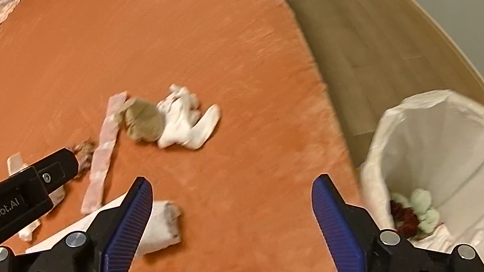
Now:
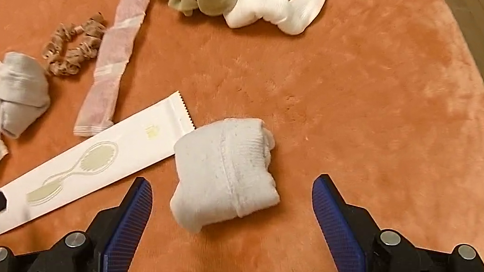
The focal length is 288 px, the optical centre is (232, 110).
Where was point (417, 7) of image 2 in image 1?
[287, 109]
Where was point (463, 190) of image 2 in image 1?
[303, 232]
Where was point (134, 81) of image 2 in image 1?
[112, 182]
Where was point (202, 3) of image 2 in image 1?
[144, 134]
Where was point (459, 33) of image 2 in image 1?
[324, 119]
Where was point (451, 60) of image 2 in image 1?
[306, 145]
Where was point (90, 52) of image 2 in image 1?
[86, 164]
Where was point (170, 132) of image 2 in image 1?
hidden
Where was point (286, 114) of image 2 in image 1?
[189, 196]
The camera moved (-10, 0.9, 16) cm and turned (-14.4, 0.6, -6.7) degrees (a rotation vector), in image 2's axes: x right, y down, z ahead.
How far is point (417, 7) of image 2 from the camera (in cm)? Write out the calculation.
In image 1: (287, 109)
Lens distortion: too large to triangulate
Depth ≈ 22.0 cm
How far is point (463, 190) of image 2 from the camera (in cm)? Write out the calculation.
In image 1: (303, 232)
Lens distortion: too large to triangulate
Depth ≈ 14.5 cm
